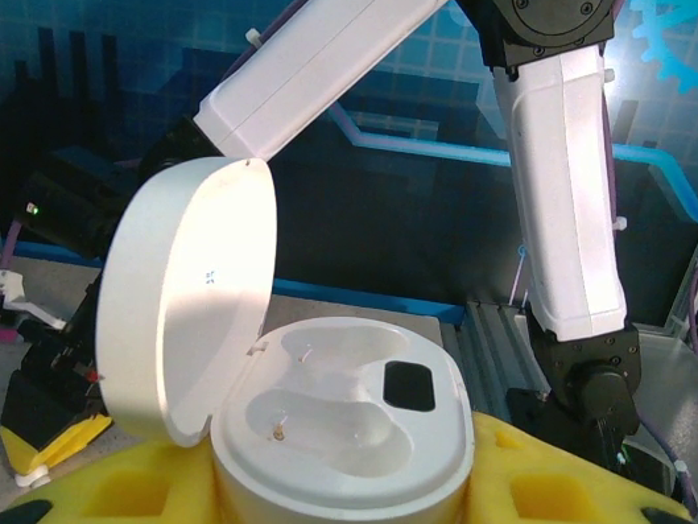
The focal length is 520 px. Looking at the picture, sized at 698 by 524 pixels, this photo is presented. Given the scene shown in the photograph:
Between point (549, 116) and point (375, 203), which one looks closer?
point (549, 116)

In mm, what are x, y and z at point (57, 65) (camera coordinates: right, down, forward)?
(-388, -261, 666)

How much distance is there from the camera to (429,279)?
732 mm

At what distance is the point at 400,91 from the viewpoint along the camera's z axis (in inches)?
25.46

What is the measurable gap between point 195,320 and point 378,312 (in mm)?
598

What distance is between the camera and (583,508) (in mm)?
63

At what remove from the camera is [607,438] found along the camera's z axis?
15.20 inches

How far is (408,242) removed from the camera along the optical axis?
0.72 meters

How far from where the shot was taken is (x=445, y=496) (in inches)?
2.51

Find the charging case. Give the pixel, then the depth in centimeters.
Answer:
(349, 453), 7.0 centimeters

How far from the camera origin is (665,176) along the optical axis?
66.4 cm

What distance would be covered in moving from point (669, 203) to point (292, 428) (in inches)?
29.39

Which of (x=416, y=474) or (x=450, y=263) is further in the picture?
(x=450, y=263)

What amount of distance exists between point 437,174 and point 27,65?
566mm

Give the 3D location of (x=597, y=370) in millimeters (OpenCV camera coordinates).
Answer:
(175, 76, 365)

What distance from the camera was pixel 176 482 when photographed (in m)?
0.07

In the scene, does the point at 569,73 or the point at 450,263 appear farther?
the point at 450,263

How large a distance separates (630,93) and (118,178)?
594 millimetres
